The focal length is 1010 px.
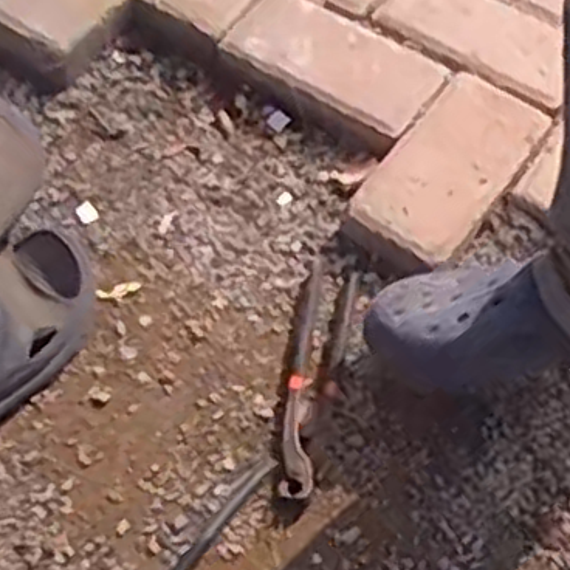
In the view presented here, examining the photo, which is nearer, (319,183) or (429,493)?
(429,493)

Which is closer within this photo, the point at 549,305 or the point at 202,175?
the point at 549,305

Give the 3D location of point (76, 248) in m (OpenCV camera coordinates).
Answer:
(-0.193, -0.033, 0.937)

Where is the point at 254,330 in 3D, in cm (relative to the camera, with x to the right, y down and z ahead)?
(-2.7, 4.1, 90.7)

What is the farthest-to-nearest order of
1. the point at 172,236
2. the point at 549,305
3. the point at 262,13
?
the point at 262,13 → the point at 172,236 → the point at 549,305

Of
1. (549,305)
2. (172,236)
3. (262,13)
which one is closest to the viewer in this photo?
(549,305)

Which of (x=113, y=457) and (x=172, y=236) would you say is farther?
(x=172, y=236)

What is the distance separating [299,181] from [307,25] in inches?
6.78

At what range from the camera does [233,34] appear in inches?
41.02

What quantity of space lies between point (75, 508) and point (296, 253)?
313mm

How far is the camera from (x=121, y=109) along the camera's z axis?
3.421ft

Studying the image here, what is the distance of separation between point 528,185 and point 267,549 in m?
0.417

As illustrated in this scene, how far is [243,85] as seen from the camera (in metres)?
1.045

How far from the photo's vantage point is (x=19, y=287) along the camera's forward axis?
2.810 ft

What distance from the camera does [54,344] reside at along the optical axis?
858mm

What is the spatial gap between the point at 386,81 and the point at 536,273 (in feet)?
0.996

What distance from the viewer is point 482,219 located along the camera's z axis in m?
0.941

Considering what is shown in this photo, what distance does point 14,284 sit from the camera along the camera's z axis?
85.7cm

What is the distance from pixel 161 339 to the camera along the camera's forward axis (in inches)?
35.33

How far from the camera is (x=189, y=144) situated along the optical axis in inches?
40.32

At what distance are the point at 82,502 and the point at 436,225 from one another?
1.294 feet

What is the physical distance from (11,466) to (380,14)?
1.927 ft

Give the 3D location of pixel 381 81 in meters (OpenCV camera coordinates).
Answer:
(0.094, -0.197, 1.003)
